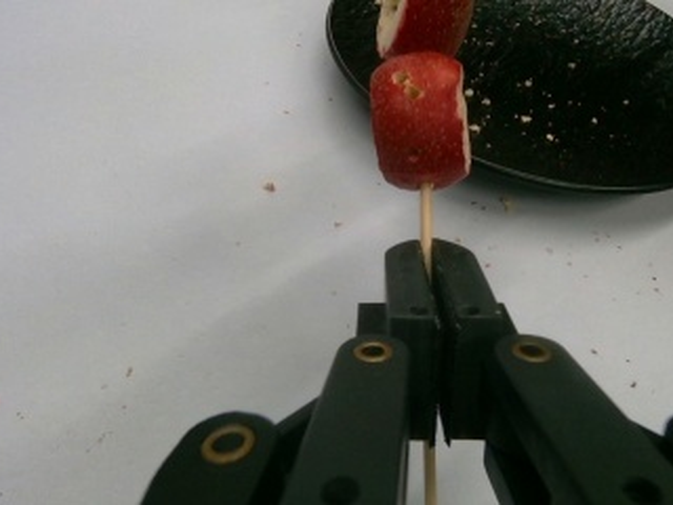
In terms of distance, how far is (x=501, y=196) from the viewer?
0.189 metres

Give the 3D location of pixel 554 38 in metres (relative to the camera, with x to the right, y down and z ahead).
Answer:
(0.126, -0.124, 0.252)

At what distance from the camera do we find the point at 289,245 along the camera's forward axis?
0.170 m

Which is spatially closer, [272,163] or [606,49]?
[272,163]

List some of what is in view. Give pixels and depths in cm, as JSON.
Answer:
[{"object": "thin wooden skewer", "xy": [423, 215], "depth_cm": 10.2}]

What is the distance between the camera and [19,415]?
133 millimetres

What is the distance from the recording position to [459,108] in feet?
0.296

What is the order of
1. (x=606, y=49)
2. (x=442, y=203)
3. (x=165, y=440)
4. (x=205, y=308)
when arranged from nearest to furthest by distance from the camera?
(x=165, y=440) < (x=205, y=308) < (x=442, y=203) < (x=606, y=49)

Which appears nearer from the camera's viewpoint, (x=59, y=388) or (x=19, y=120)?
(x=59, y=388)

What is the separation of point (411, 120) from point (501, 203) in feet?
0.365

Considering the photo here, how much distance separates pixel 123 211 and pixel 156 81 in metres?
0.081

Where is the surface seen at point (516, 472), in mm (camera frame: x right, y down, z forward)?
(27, 33, 66)

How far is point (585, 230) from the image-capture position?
7.09 inches

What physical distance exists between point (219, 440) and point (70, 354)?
0.344 feet

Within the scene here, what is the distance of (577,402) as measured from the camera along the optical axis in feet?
0.185

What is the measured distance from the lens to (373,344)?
0.074m

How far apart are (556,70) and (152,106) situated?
0.203 m

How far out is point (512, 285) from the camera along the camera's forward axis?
0.163m
